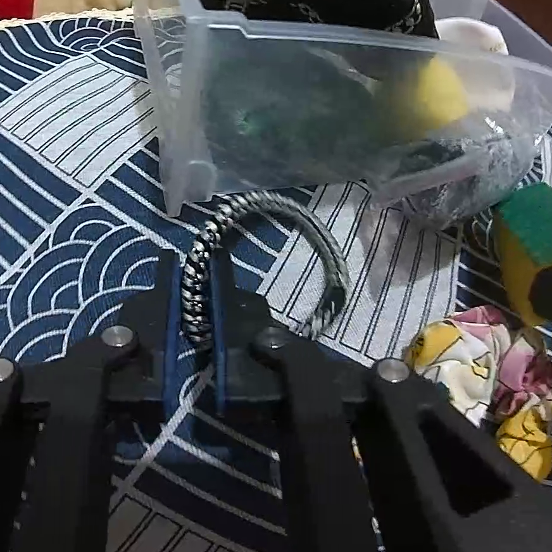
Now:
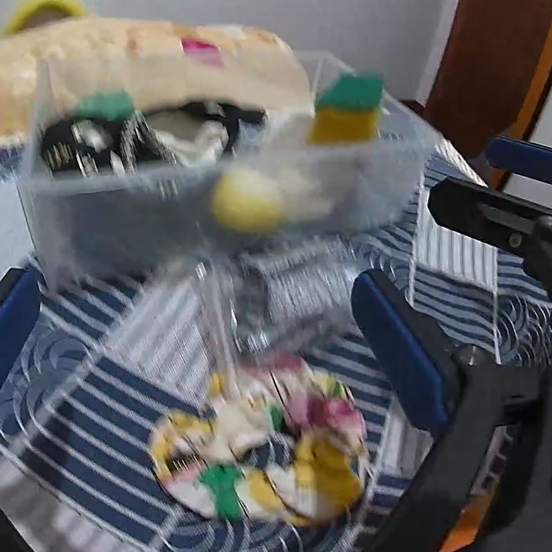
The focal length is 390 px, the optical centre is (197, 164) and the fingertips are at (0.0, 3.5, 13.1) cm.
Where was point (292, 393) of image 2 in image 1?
[508, 352]
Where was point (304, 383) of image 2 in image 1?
[519, 339]
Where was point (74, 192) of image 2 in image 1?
[275, 35]
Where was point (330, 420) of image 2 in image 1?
[541, 384]
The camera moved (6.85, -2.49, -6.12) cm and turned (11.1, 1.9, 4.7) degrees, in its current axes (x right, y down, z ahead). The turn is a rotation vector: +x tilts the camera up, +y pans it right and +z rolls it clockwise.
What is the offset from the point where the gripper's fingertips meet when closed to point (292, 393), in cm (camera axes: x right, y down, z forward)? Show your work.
Match in image 1: (508, 352)
Lens distortion: too large to triangulate
Depth by eye ≈ 14.0 cm
Right of the camera ≈ 4.0 cm
Down from the camera ≈ 9.7 cm
Offset = (right, down, depth) − fingertips = (4.0, 9.7, 14.0) − (0.0, 3.5, 13.1) = (4.0, 6.2, 0.9) cm
Would the fingertips close on that exact spot? no
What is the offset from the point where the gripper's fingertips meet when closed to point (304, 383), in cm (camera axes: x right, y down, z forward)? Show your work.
Match in image 1: (519, 339)
Lens distortion: too large to triangulate
Depth by eye ≈ 14.2 cm
Right of the camera ≈ 4.6 cm
Down from the camera ≈ 9.3 cm
Offset = (right, down, depth) − fingertips = (4.6, 9.3, 14.2) − (0.0, 3.5, 13.1) = (4.6, 5.8, 1.1) cm
Would the fingertips close on that exact spot? no
